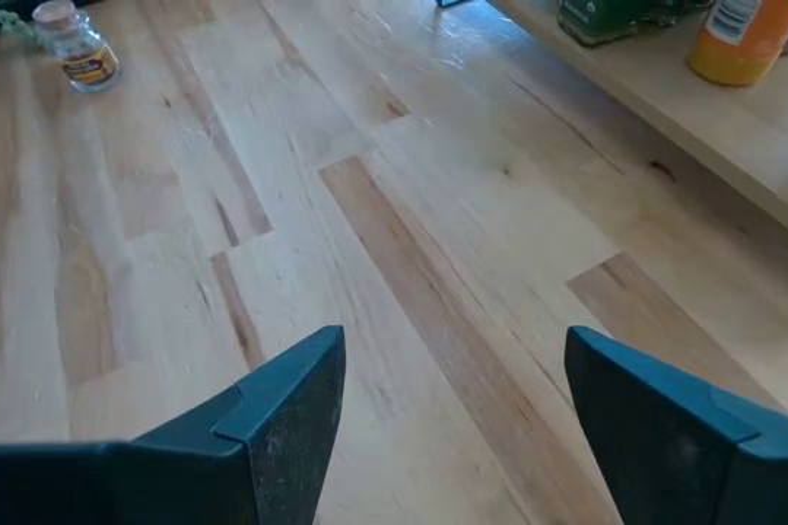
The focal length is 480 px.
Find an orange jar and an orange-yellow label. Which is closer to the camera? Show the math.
Orange jar: at (746, 29), depth ≈ 26.6 cm
Orange-yellow label: at (91, 70), depth ≈ 39.1 cm
Compare the depths: 26.6 < 39.1
Closer to the camera: orange jar
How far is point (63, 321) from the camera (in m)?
0.272
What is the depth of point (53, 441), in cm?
23.3
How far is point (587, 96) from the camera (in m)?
0.364
